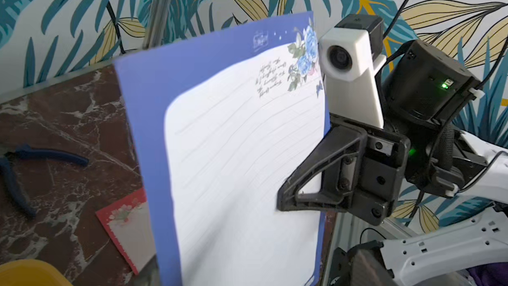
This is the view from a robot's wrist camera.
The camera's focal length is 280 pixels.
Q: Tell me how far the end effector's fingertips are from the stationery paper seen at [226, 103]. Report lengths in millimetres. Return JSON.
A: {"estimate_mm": 60}
